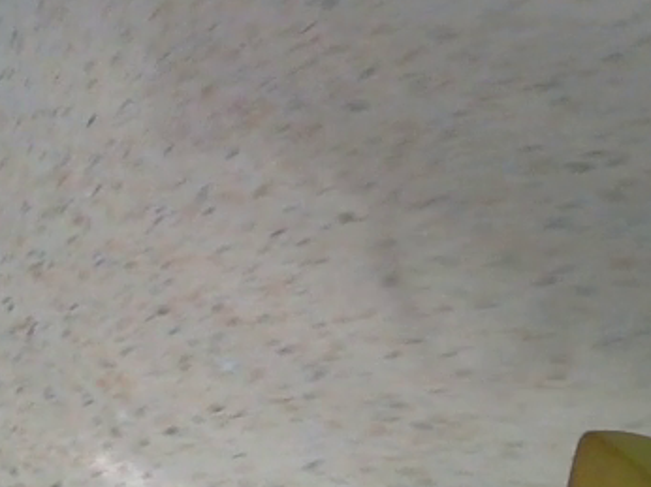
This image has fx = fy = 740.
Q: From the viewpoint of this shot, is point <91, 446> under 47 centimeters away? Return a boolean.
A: true
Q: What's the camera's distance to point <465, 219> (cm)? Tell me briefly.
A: Looks like 22.9 centimeters.
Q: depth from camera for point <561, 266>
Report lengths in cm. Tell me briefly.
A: Looks like 22.1 centimeters.
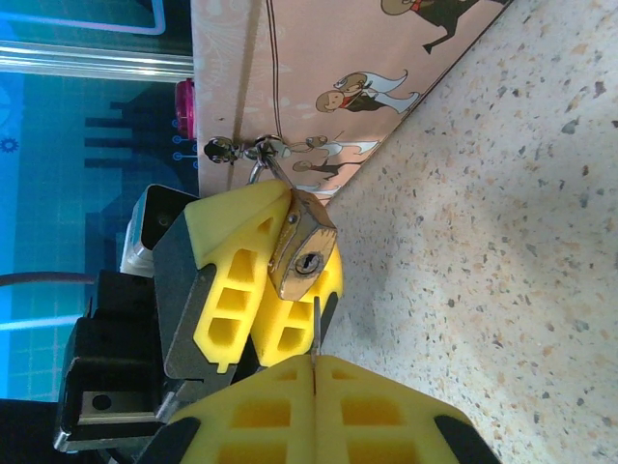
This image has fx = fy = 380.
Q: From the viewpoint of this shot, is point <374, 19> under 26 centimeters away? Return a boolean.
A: true
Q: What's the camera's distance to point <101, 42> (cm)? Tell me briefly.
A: Looks like 72.2 centimeters.
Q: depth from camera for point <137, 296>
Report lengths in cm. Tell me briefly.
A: Looks like 15.9 centimeters.
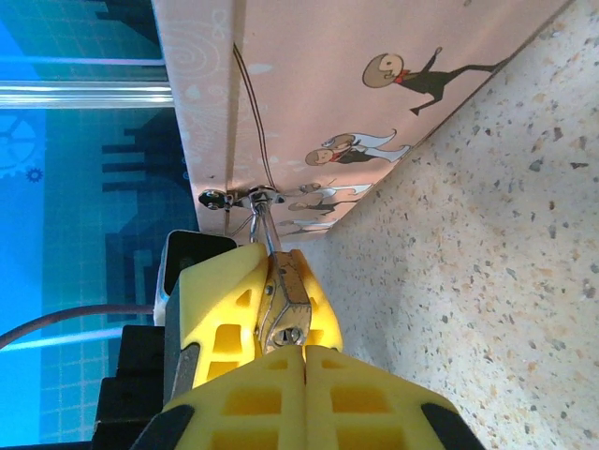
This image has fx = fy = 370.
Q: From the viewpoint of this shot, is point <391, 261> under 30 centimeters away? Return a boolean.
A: true
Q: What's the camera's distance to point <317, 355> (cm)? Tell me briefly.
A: Looks like 8.3 centimeters.
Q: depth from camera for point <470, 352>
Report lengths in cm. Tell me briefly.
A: Looks like 13.2 centimeters.
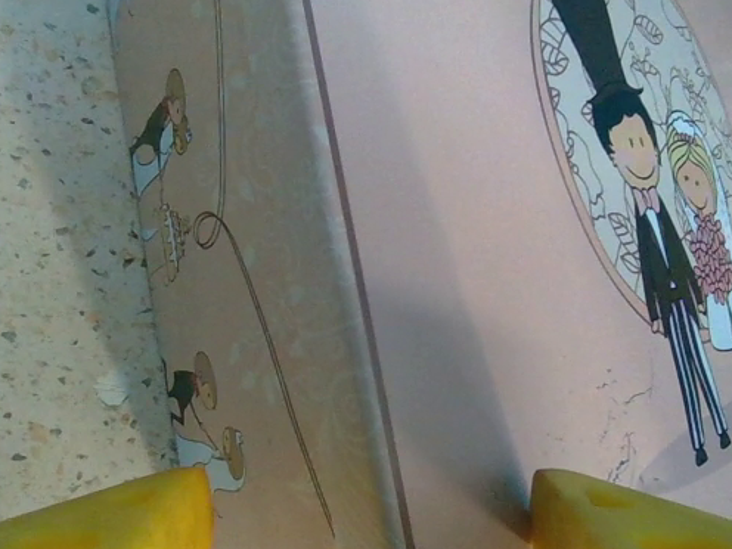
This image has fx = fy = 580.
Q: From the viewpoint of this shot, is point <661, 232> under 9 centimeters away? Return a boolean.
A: false
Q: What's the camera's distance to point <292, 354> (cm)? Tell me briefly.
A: Looks like 9.6 centimeters.
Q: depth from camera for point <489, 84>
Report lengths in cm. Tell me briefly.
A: Looks like 11.4 centimeters.
